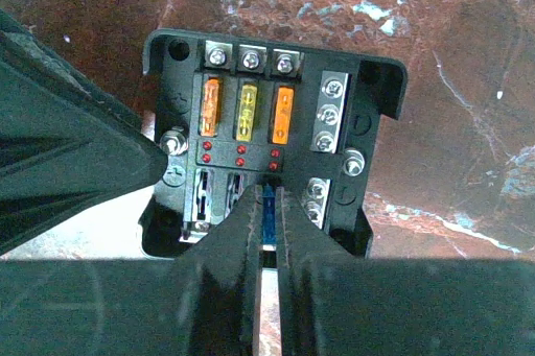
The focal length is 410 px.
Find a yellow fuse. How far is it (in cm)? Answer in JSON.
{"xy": [249, 90], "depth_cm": 13.8}
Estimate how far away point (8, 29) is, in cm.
11.9
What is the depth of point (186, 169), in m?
0.159
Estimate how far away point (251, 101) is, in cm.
13.9
